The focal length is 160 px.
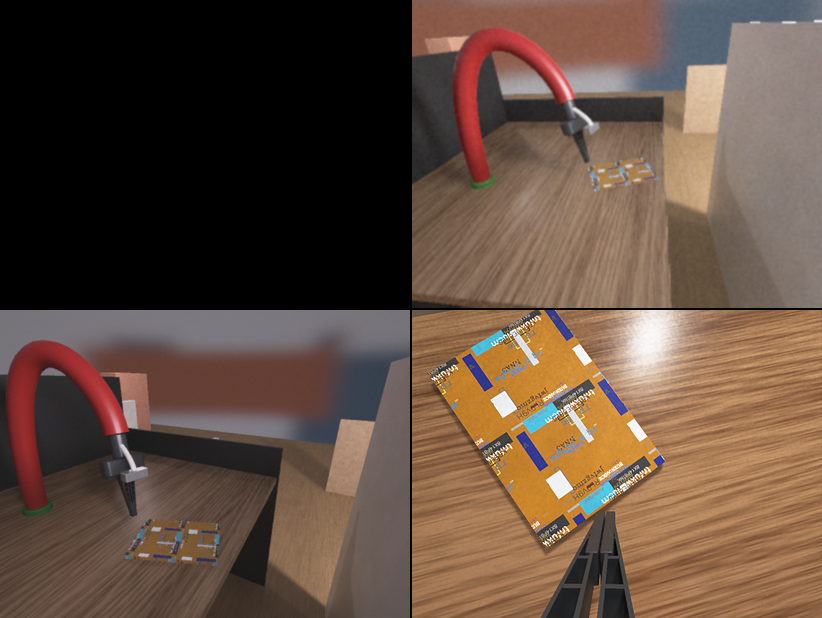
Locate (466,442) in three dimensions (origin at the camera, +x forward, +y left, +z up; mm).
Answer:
(198, 184, 26)

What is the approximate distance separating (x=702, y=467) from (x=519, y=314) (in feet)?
1.023

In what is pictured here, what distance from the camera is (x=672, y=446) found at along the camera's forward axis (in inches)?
8.23

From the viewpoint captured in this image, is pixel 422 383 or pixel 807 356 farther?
pixel 807 356

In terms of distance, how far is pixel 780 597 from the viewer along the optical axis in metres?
0.200

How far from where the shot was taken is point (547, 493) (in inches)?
7.40

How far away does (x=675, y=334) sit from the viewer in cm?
22.2

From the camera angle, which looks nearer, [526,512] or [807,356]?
[526,512]

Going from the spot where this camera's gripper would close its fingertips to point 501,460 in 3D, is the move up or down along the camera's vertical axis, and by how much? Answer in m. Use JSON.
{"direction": "up", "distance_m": 0.050}

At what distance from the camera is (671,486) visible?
205 mm

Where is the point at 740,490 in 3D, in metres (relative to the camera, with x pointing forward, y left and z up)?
(0.208, -0.158, -0.034)

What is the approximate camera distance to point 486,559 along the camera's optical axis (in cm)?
18.9

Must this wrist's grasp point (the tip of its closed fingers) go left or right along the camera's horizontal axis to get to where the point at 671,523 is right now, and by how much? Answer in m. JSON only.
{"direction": "right", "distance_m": 0.076}

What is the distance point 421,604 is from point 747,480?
41.2cm

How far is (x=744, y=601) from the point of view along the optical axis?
19.8cm

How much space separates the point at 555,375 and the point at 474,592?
10.61 inches

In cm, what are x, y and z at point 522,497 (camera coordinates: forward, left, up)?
(18.6, 10.8, -3.8)

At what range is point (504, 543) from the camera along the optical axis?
0.626ft

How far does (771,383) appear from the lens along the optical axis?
0.222 meters

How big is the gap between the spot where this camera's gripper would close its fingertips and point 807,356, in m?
0.354

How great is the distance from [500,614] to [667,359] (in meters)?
0.372

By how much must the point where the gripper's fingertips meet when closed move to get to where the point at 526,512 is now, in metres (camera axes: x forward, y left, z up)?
(0.061, 0.094, -0.010)

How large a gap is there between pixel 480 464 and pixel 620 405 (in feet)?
0.604

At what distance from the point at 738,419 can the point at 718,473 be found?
0.077 meters

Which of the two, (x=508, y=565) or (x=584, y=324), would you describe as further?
(x=584, y=324)
